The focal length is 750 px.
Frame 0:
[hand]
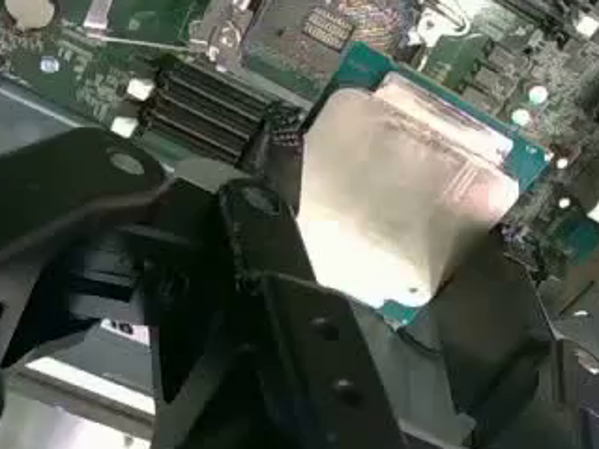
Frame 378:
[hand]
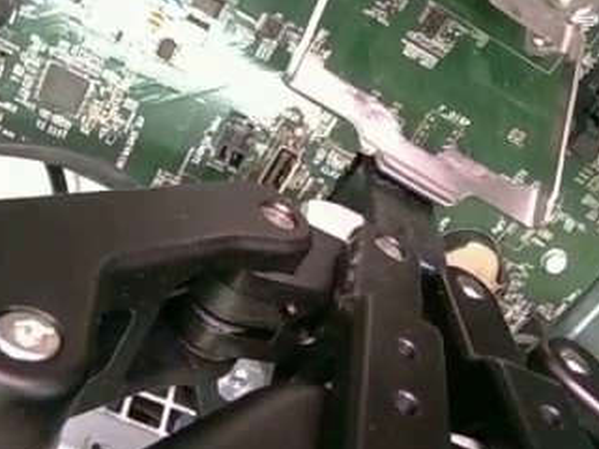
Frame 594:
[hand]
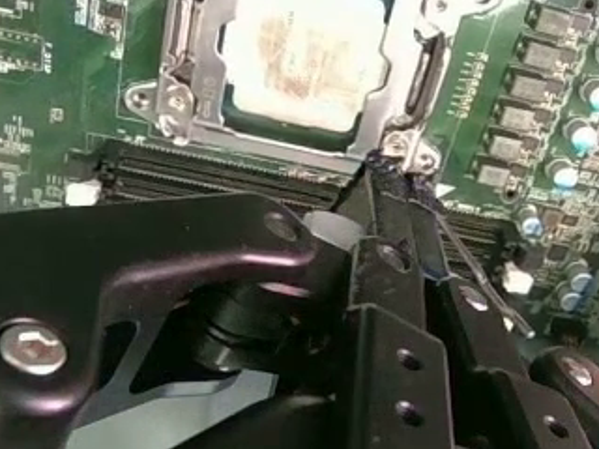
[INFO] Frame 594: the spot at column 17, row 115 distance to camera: 24.1 centimetres.
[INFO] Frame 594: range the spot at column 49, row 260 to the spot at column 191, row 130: 16.1 centimetres.
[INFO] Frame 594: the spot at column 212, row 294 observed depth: 10.4 centimetres.
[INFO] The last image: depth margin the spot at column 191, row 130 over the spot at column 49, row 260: 15.7 centimetres.
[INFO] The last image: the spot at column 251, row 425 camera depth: 8.0 centimetres.
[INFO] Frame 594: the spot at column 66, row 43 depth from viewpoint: 22.9 centimetres.
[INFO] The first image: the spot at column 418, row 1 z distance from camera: 30.3 centimetres.
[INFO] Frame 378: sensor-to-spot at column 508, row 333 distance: 12.4 centimetres.
